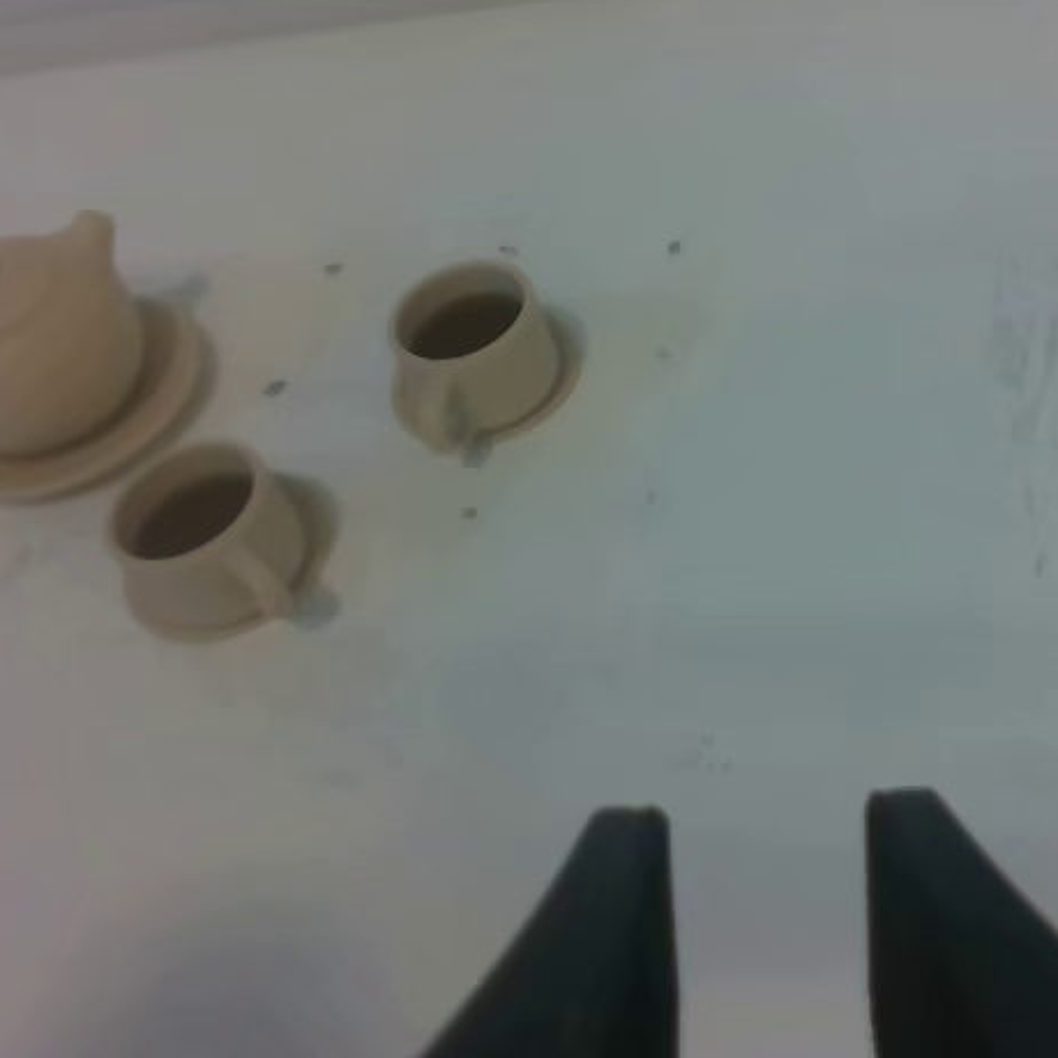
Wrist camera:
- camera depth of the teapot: 52.2 centimeters.
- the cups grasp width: 6.3 centimeters.
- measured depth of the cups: 48.9 centimeters.
